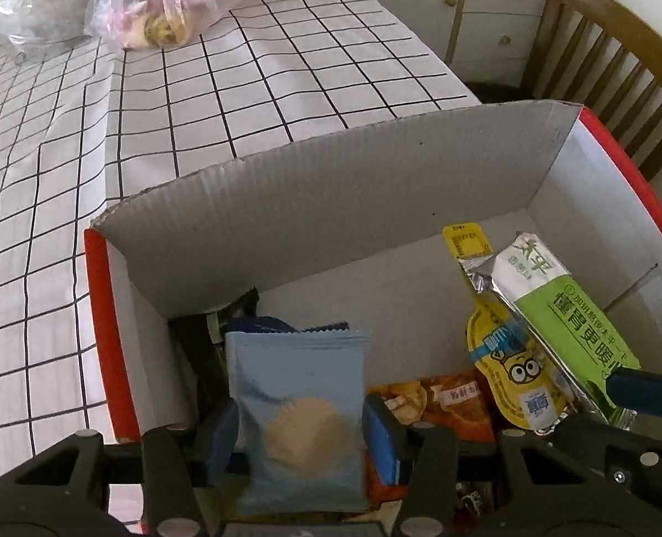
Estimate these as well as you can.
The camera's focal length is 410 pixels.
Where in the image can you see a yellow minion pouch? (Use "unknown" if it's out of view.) <510, 366>
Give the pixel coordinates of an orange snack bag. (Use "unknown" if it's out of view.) <449, 399>
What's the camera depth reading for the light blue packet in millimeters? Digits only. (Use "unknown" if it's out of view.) 155
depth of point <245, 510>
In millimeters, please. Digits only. 152
